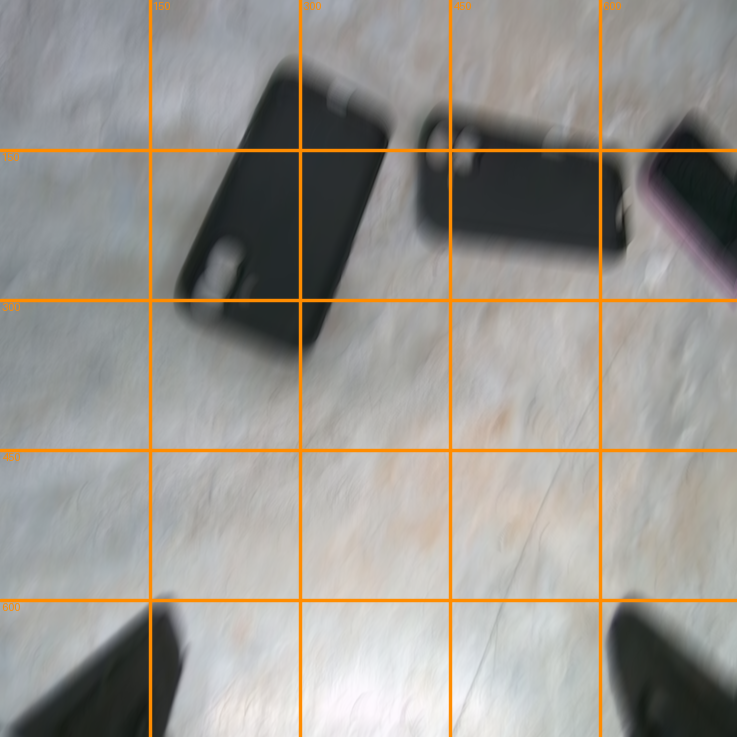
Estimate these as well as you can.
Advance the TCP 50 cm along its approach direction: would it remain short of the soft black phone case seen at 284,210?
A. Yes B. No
B
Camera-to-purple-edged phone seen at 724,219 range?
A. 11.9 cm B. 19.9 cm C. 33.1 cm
C
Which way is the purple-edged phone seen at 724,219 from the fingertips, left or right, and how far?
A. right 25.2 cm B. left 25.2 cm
A
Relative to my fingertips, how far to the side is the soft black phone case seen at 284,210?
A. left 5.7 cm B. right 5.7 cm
A
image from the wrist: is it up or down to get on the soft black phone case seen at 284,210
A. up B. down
A
